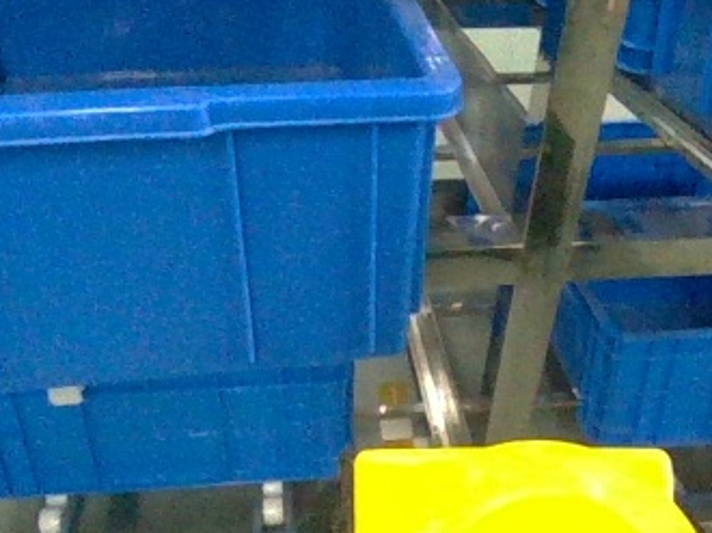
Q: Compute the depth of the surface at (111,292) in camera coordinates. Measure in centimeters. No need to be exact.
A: Roughly 44 cm from the viewpoint.
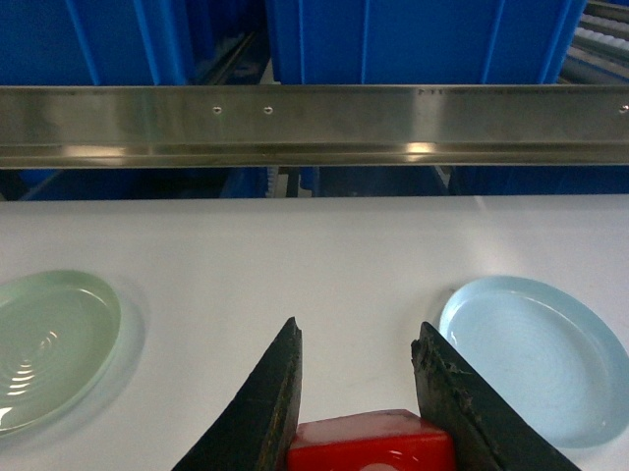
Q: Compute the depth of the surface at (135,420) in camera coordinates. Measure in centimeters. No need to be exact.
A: Roughly 35 cm from the viewpoint.
